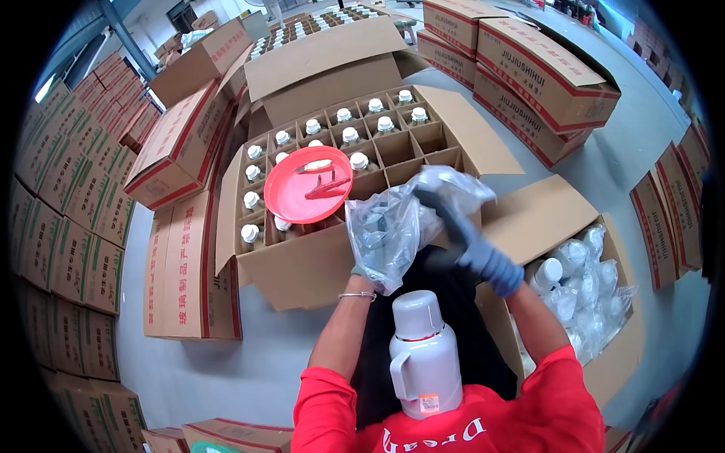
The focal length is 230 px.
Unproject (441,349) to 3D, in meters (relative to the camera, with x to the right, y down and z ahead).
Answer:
(0.132, 0.210, 0.335)

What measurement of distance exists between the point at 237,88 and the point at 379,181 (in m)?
1.347

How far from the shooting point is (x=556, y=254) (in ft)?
1.843

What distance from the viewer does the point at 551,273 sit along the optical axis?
20.87 inches

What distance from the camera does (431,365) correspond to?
0.322 metres

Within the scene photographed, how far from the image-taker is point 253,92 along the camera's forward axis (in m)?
0.769

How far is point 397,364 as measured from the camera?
303 mm

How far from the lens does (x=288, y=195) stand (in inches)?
23.06

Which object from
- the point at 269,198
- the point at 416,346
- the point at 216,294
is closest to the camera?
the point at 416,346

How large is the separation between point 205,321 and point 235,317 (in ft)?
0.689

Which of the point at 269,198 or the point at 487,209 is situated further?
the point at 487,209

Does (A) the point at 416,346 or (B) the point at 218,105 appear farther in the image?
(B) the point at 218,105

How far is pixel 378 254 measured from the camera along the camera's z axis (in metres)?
0.368

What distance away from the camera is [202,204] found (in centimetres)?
88.6

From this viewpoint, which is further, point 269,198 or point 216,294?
point 216,294

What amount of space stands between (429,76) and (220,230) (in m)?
1.635

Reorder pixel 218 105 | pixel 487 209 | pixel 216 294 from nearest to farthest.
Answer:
pixel 487 209 → pixel 216 294 → pixel 218 105

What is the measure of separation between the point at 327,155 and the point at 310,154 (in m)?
0.052

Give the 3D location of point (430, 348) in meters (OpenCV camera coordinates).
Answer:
(0.110, 0.203, 0.333)

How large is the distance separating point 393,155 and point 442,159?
0.146m

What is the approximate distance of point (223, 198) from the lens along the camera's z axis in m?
0.808

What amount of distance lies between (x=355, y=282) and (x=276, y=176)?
388 millimetres

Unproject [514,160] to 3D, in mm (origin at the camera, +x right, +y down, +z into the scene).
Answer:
(472, -203, 593)
